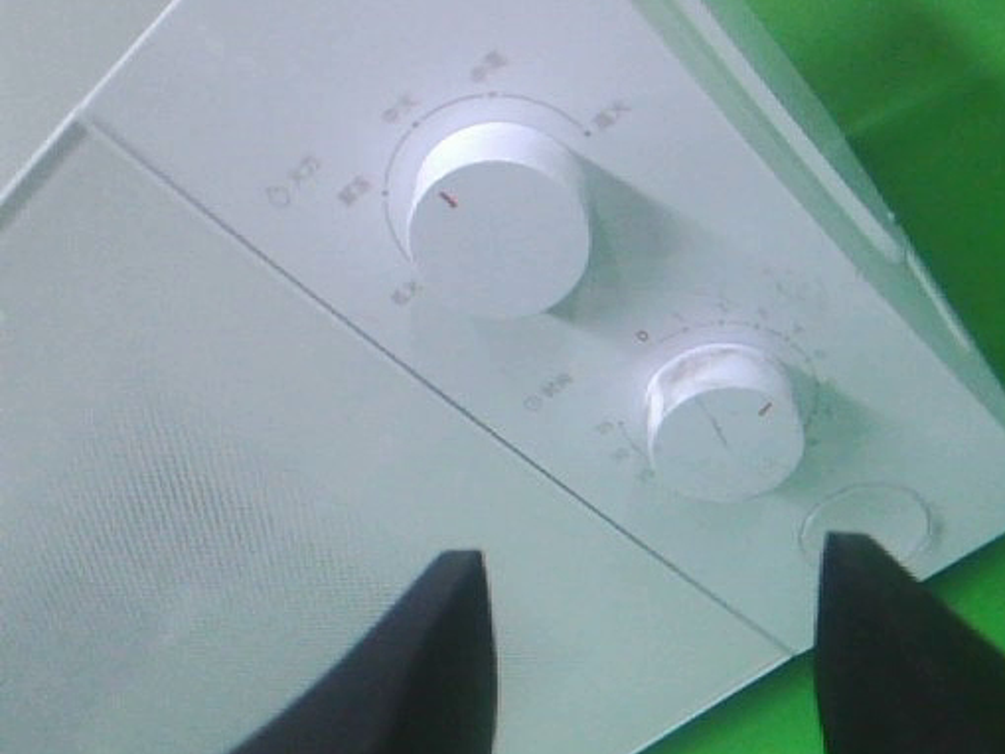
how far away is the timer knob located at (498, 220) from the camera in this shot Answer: 19.4 cm.
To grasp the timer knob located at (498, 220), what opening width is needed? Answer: 3.5 cm.
